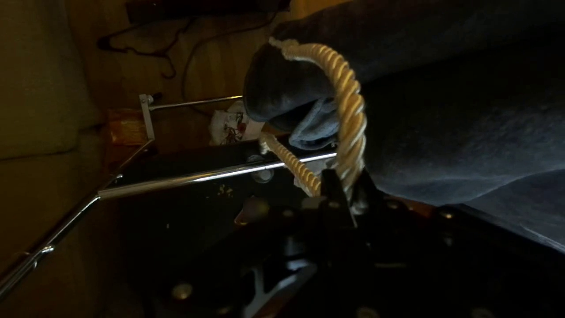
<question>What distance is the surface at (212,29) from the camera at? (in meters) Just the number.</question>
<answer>1.407</answer>
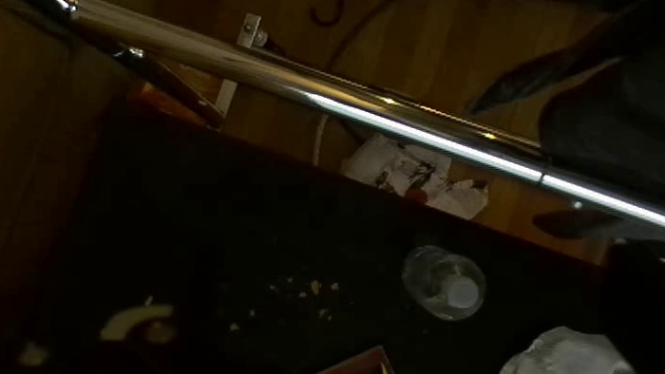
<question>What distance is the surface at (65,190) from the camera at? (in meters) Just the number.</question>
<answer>1.051</answer>
